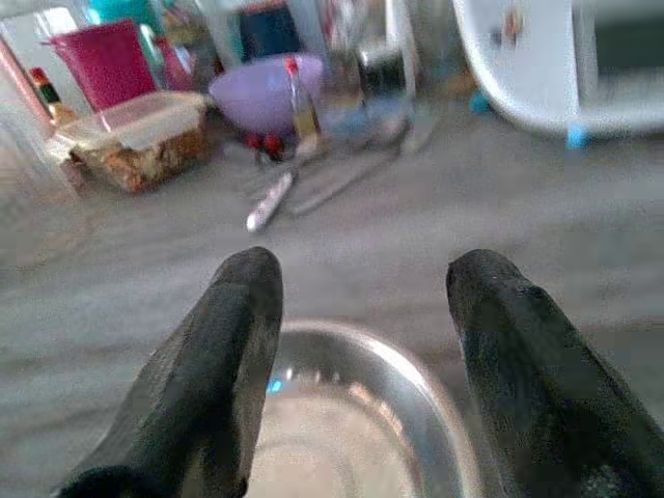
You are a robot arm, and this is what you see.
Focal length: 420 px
Now find how far the spot at pixel [329, 416] is from the spot at pixel [446, 204]. I need it in centimeters.

~17.6 centimetres

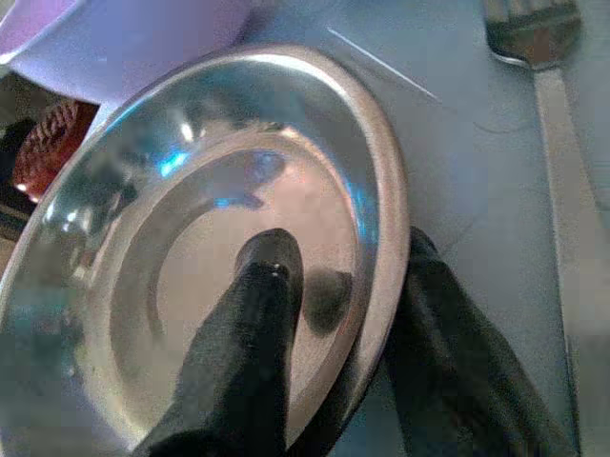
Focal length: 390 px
Now find how far the spot at pixel [471, 139] is from the spot at pixel [570, 249]. I need it in centimeters.

~3.9 centimetres

